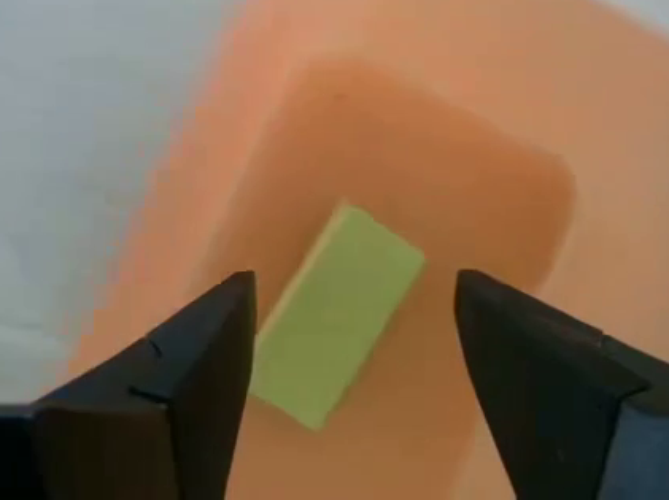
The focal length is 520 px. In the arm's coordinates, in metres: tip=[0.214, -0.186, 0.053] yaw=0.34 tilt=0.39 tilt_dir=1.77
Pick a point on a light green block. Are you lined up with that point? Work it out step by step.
Light green block: pixel (336, 315)
Spot straight below the gripper: (347, 279)
Offset right in the image ≈ -0.004 m
Offset up in the image ≈ -0.010 m
Image right, in the arm's axes = (cos(yaw), sin(yaw)) = (cos(0.34), sin(0.34)) = (0.943, 0.333)
Image up, in the arm's axes = (-sin(yaw), cos(yaw)) = (-0.333, 0.943)
Move = offset right × image right + offset up × image up = -0.004 × (0.943, 0.333) + (-0.010) × (-0.333, 0.943) = (0.000, -0.011) m
Target = tip + move = (0.214, -0.186) + (0.000, -0.011) = (0.214, -0.197) m
Distance to move = √(0.000² + (-0.011)²) = 0.011 m
Lined up (within 0.02 m)? 0.011 < 0.02, so yes
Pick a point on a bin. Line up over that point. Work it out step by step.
Bin: pixel (452, 135)
Spot straight below the gripper: (347, 279)
Offset right in the image ≈ 0.039 m
Offset up in the image ≈ 0.047 m
Image right, in the arm's axes = (cos(yaw), sin(yaw)) = (cos(0.34), sin(0.34)) = (0.943, 0.333)
Image up, in the arm's axes = (-sin(yaw), cos(yaw)) = (-0.333, 0.943)
Move = offset right × image right + offset up × image up = 0.039 × (0.943, 0.333) + 0.047 × (-0.333, 0.943) = (0.021, 0.057) m
Target = tip + move = (0.214, -0.186) + (0.021, 0.057) = (0.235, -0.129) m
Distance to move = √(0.021² + 0.057²) = 0.061 m
Lined up already (within 0.02 m)? 0.061 ≥ 0.02, so no
